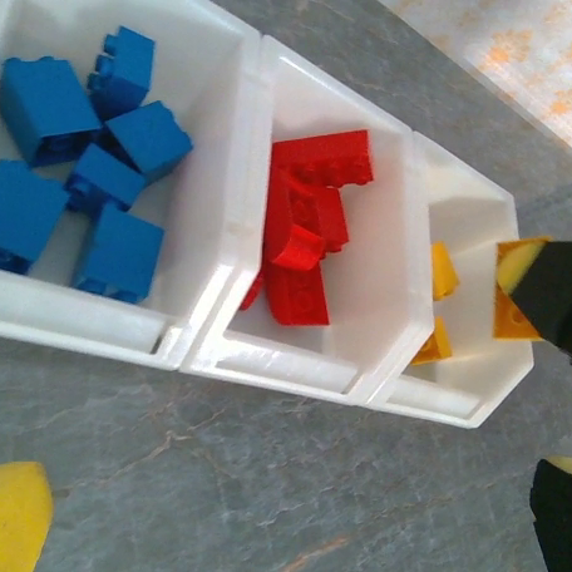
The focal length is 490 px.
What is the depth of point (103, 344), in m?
0.22
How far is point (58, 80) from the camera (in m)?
0.24
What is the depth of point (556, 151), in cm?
69.2
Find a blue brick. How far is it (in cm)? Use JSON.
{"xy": [118, 84], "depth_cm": 24.6}
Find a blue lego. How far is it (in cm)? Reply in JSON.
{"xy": [52, 119], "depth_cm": 23.2}
